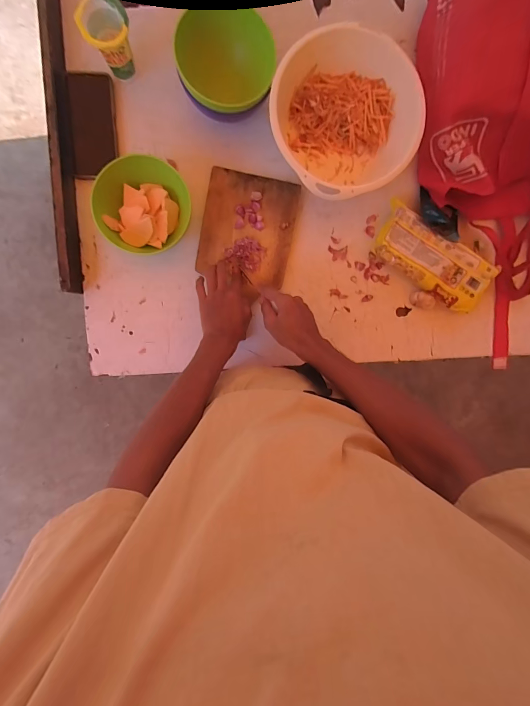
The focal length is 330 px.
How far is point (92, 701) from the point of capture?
145mm

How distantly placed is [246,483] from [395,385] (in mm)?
1347

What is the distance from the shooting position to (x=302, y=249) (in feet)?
2.042

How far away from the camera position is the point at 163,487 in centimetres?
27.1

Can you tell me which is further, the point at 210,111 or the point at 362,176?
the point at 362,176

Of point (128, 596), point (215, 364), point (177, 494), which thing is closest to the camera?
point (128, 596)

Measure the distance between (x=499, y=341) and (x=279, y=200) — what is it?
521 mm

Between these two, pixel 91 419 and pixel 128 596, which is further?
pixel 91 419

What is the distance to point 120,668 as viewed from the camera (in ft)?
0.511

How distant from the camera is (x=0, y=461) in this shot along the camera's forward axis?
1.350 metres

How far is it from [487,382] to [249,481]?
1.629 meters

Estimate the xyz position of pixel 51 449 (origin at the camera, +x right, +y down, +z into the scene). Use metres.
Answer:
(-0.867, 0.394, 1.343)

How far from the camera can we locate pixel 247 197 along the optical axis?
592mm

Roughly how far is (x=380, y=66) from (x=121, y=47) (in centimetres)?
40.7

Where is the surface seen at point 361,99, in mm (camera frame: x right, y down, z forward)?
(164, -430, 560)

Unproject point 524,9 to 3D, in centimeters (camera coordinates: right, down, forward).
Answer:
(36.5, -48.4, 46.5)

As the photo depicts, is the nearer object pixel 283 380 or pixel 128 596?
pixel 128 596

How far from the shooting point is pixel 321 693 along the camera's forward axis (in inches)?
5.40

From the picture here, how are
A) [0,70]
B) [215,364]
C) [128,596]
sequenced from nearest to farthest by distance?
[128,596] < [215,364] < [0,70]

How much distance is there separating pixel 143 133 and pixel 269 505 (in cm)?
62.3

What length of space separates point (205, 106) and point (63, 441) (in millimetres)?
1328

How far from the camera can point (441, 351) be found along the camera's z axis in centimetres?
66.3

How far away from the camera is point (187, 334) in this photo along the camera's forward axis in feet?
2.047
